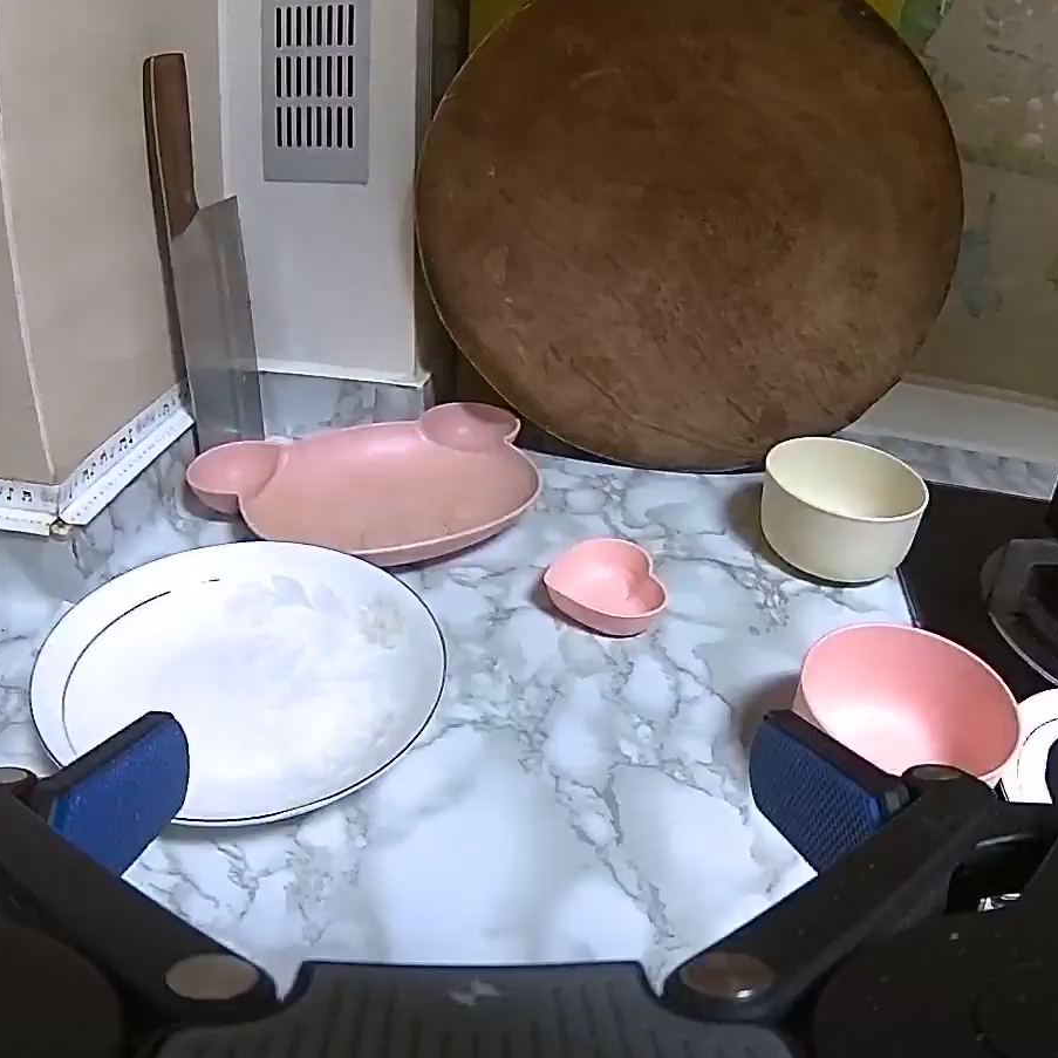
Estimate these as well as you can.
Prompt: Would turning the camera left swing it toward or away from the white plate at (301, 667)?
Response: toward

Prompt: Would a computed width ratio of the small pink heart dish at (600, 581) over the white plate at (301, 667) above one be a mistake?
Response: yes

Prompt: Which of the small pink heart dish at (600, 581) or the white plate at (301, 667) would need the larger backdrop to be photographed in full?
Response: the white plate

